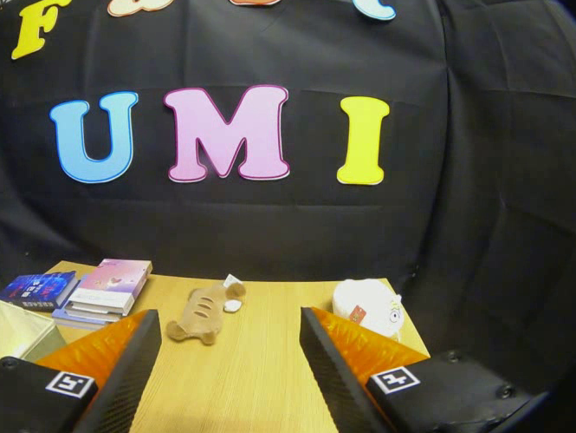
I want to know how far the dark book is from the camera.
Looks like 543 mm.
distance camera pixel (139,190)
That's 788 mm.
